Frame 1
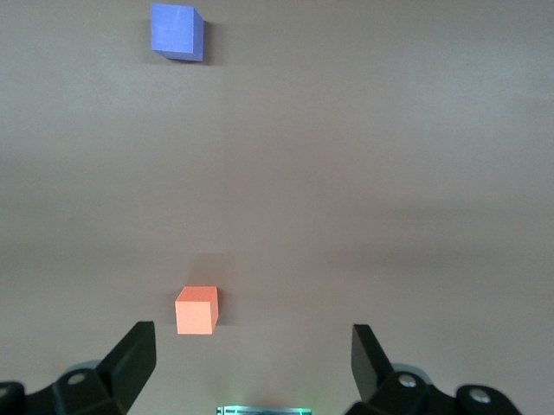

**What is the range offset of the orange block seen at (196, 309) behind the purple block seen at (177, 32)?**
About 10.2 cm.

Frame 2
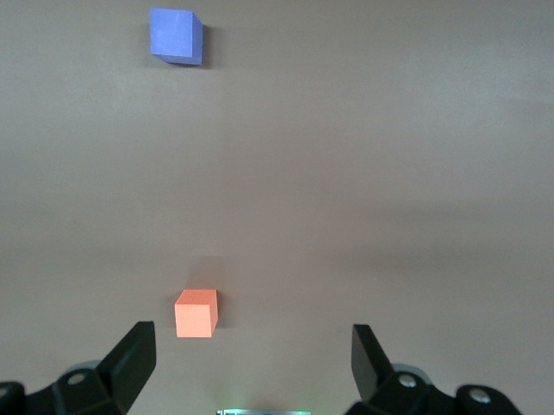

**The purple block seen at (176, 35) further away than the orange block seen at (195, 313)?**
No.

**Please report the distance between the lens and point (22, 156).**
About 56.4 cm.

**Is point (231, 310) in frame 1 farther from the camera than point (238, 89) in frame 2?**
Yes.

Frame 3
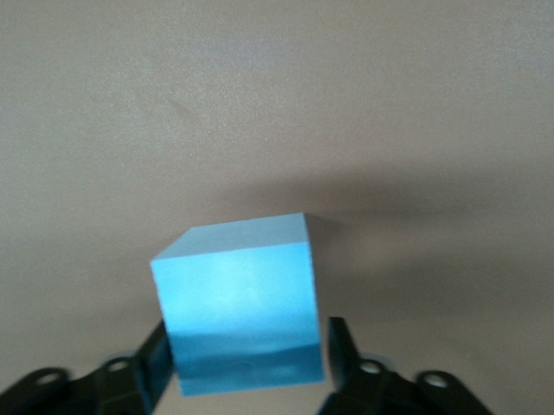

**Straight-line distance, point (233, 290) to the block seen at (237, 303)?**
About 0.5 cm.

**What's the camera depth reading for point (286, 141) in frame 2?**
About 55.9 cm.

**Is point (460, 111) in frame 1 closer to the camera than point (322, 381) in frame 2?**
Yes.

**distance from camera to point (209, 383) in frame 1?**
About 67.1 cm.

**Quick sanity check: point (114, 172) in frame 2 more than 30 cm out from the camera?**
Yes.

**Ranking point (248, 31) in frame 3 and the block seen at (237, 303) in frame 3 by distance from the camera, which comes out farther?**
Point (248, 31) in frame 3.

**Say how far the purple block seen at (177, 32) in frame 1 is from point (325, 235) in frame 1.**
About 39.3 cm.

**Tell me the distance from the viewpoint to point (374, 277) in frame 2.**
About 61.4 cm.

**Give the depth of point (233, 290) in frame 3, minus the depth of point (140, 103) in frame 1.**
-42.4 cm.

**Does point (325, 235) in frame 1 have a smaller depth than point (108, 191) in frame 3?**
No.

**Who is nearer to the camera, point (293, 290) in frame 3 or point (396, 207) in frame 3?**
Point (293, 290) in frame 3.

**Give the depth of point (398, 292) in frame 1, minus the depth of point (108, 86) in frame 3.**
45.0 cm.

